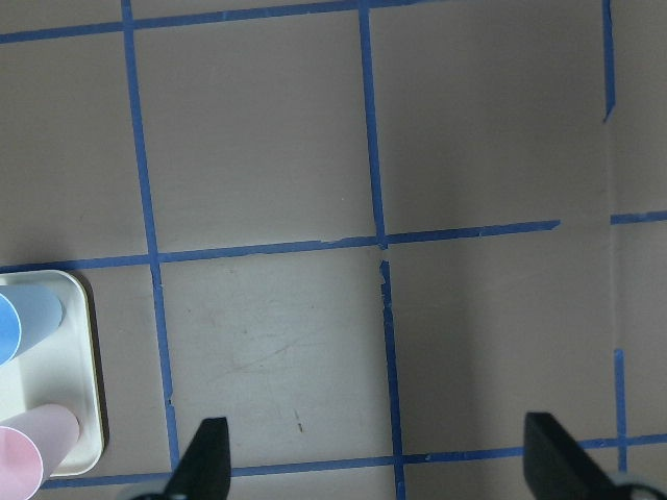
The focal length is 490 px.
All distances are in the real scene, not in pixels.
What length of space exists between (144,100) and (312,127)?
0.569 feet

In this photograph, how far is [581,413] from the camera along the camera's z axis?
0.524m

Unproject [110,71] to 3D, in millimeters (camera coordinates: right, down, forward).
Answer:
(-234, -183, 494)

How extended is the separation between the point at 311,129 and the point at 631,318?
0.390 meters

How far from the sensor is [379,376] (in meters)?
0.523

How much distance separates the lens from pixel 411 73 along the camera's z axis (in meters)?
0.492

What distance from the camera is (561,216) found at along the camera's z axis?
1.655ft

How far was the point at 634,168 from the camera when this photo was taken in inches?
19.64

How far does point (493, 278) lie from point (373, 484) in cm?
26.0

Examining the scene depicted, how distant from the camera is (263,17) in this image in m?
0.487

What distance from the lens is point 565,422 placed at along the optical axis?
525 millimetres

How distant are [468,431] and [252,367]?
24.4 centimetres

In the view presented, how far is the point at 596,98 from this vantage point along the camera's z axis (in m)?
0.492

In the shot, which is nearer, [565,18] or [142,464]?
[565,18]

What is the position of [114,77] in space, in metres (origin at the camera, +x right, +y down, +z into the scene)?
(-0.232, -0.176, 0.495)

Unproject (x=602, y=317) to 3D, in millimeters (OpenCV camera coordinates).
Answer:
(276, 70, 514)

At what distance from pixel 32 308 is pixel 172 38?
11.72 inches

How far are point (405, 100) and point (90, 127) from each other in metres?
0.325

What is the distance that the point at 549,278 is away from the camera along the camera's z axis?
51.1 centimetres

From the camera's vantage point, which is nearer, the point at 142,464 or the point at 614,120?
the point at 614,120

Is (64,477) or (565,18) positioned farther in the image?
(64,477)
